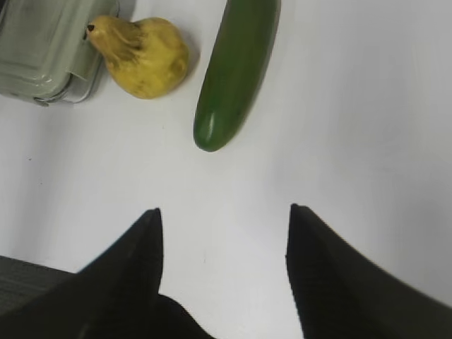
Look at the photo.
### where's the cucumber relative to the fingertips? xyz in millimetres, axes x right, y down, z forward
[9, -98, 171]

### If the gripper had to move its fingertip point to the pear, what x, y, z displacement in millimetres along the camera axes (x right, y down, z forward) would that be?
[-68, -106, 169]

